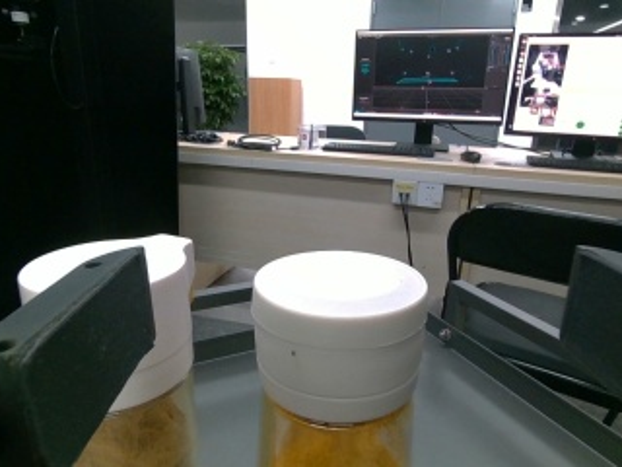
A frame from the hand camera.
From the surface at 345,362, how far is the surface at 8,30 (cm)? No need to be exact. 161 cm
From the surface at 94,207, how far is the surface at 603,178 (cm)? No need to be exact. 170 cm
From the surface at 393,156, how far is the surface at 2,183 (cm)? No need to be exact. 130 cm
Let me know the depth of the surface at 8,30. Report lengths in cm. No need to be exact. 128 cm
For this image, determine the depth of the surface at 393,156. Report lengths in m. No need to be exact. 1.59 m
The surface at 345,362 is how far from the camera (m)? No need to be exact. 0.13 m
